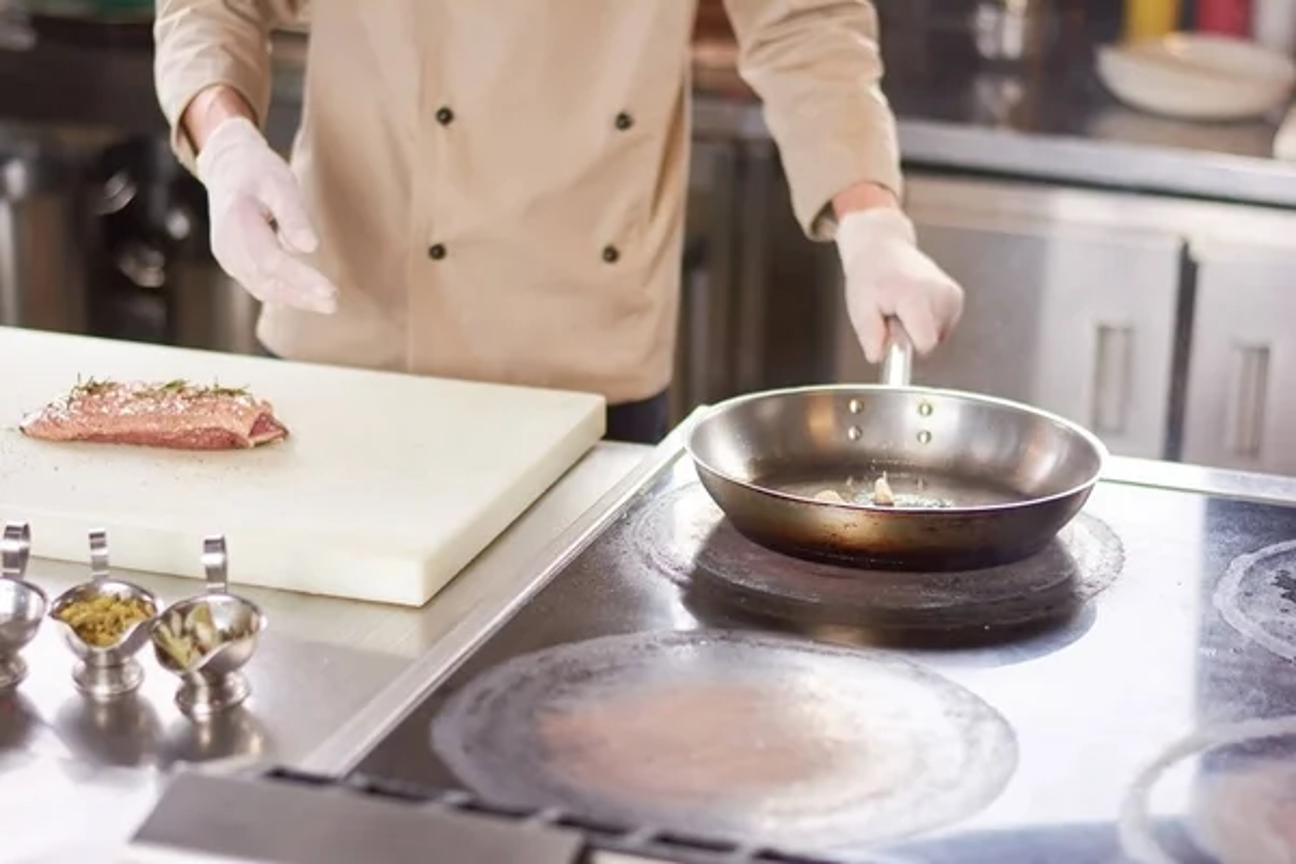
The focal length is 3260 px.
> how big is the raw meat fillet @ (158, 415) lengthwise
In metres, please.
0.181 m.
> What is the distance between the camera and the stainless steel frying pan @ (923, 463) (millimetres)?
2245 mm.
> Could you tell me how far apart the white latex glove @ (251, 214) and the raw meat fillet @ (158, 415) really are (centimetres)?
18.2 cm.
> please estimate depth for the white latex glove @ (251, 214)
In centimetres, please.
234.4 cm.
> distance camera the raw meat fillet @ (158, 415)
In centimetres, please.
224.6 cm.
